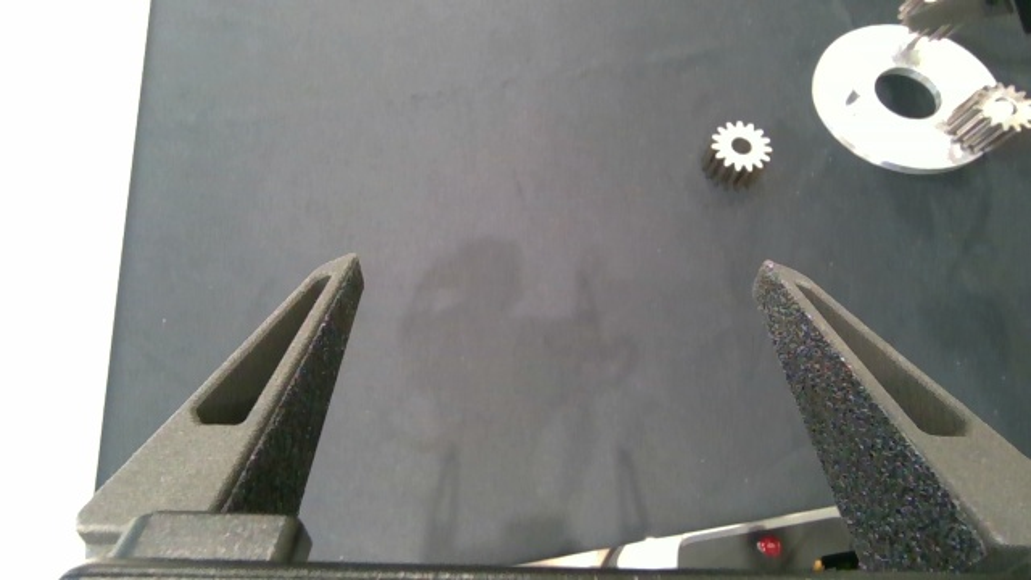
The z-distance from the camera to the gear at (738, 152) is 38.3 centimetres.
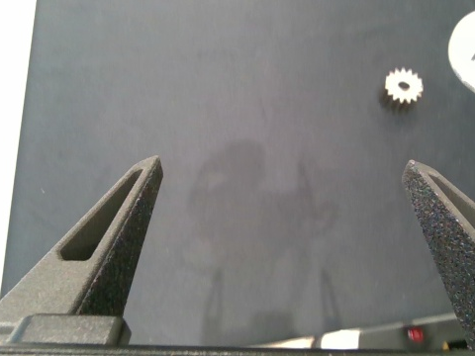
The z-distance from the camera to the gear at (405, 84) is 36.7 centimetres.
